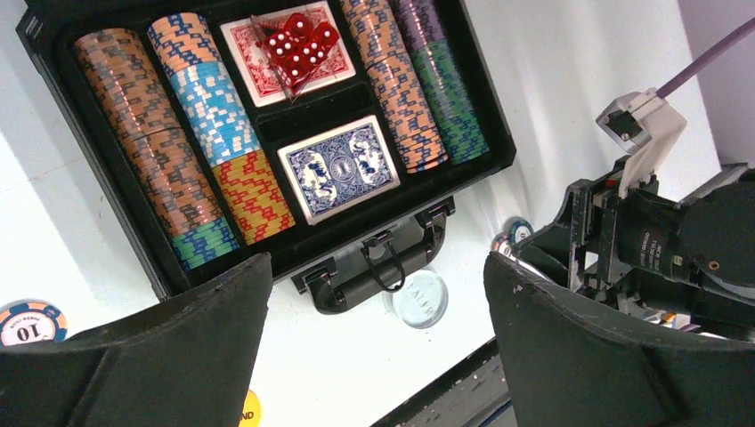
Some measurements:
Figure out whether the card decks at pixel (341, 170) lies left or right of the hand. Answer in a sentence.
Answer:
Relative to the gripper, the card decks at pixel (341, 170) are on the left.
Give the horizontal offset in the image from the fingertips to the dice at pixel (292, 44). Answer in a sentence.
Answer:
The horizontal offset in the image from the tool tip to the dice at pixel (292, 44) is 6.3 cm to the left.
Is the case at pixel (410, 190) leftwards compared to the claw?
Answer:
No.
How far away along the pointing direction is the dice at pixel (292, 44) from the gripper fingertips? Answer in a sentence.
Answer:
Only counting the approach direction, the dice at pixel (292, 44) is forward of the fingertip plane by 19.6 cm.
